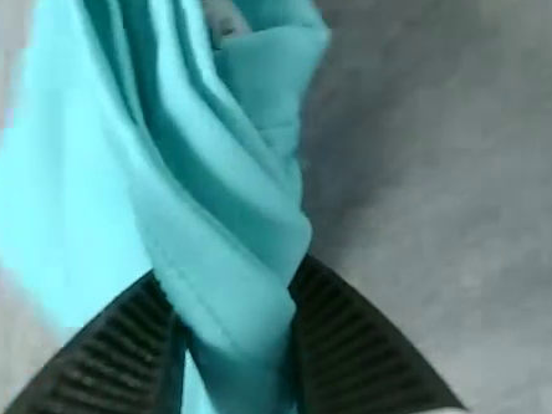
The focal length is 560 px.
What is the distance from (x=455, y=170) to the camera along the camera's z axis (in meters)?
0.179

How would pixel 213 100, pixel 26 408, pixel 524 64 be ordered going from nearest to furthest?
pixel 26 408
pixel 213 100
pixel 524 64

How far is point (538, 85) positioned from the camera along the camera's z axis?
0.551 feet

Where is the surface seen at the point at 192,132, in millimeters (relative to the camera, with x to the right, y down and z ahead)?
(-16, -14, 105)

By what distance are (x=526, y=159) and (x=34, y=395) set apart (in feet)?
0.488

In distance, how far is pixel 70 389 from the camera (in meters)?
0.088

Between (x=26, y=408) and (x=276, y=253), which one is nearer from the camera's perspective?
(x=26, y=408)

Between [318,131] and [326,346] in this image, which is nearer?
[326,346]

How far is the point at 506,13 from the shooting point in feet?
0.546

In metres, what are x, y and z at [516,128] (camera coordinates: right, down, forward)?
(0.073, -0.024, 0.172)

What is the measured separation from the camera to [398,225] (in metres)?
0.187

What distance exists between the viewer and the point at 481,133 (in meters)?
0.175

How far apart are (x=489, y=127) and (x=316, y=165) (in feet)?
0.183

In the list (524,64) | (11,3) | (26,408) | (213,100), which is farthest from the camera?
(11,3)

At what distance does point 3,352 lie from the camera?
242 mm

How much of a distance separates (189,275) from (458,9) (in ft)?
0.390

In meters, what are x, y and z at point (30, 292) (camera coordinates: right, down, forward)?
(-0.098, 0.034, 0.229)

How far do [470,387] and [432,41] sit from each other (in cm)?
11.3

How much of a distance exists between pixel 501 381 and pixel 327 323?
0.108 meters

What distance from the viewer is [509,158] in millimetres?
174

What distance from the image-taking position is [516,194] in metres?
0.176

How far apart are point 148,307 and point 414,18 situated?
0.122 m
